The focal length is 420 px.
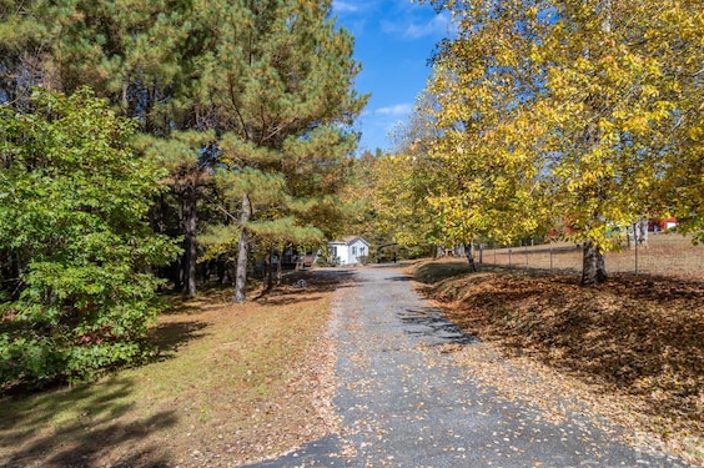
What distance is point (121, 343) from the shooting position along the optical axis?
27.9 feet

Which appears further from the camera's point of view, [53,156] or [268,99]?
[268,99]

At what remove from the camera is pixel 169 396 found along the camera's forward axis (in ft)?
23.4

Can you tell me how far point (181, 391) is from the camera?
736cm

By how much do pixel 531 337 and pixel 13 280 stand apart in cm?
1053

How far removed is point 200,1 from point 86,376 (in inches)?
492

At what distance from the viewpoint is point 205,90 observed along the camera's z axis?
14433mm

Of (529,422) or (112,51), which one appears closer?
(529,422)

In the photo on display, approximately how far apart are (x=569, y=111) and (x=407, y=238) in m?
20.1

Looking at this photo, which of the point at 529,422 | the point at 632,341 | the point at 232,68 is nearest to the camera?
the point at 529,422

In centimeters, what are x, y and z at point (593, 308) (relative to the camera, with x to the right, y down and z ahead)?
(539, 167, 910)

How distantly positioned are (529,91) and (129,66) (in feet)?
39.0

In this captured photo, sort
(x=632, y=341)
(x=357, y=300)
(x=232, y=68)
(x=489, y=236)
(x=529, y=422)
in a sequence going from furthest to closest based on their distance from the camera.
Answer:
(x=357, y=300), (x=232, y=68), (x=489, y=236), (x=632, y=341), (x=529, y=422)

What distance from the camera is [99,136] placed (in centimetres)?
914

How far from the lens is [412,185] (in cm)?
2066

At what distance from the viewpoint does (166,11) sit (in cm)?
1525

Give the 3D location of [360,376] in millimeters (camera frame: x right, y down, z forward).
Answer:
(154, 2573, 7473)

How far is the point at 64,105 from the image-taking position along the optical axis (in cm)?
880

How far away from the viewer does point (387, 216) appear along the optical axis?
33.3m

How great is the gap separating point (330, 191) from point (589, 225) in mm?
12560

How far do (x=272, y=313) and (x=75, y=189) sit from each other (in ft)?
26.5

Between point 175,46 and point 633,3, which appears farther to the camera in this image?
point 175,46

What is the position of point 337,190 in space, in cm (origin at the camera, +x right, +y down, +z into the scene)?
(-59, -185, 1787)
